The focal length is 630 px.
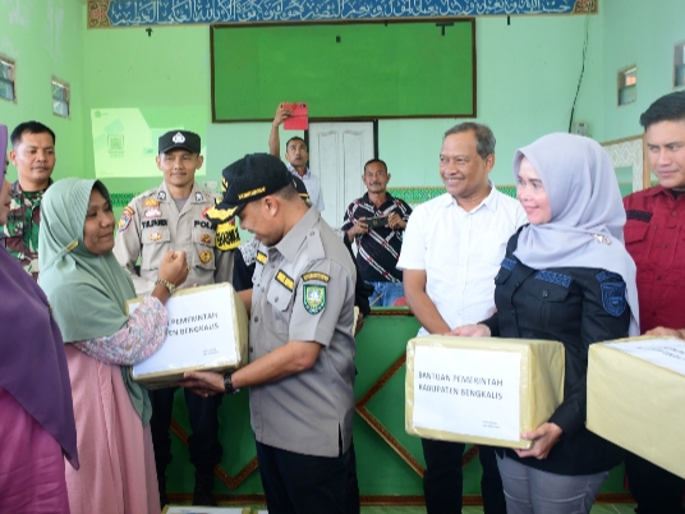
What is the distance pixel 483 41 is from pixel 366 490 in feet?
18.1

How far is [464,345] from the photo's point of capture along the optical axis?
63.9 inches

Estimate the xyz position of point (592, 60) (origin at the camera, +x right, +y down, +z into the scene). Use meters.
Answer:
(2.71, -2.14, 7.08)

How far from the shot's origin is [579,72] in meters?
7.12

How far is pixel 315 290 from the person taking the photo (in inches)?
69.0

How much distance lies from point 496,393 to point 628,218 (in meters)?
1.01

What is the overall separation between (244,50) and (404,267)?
17.1ft

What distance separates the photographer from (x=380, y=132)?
279 inches

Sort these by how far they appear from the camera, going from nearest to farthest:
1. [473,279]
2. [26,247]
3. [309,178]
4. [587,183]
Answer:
1. [587,183]
2. [473,279]
3. [26,247]
4. [309,178]

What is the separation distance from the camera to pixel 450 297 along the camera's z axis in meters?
2.36

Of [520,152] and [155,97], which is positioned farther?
[155,97]

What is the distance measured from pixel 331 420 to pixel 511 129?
19.5 feet

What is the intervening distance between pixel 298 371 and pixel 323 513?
0.41 meters

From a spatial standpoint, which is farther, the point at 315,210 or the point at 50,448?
the point at 315,210

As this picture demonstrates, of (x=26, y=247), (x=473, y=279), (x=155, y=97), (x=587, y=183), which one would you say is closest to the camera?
(x=587, y=183)

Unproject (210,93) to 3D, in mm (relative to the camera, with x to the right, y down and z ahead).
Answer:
(-1497, -1842, 7041)

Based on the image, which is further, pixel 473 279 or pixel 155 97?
pixel 155 97

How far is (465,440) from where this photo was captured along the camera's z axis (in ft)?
5.42

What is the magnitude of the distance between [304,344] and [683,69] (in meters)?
5.11

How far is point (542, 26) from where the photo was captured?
7088 mm

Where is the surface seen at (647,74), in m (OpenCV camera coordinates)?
(2.82, -1.69, 6.08)

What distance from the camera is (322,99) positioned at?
7.03 metres

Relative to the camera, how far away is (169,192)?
3219 millimetres
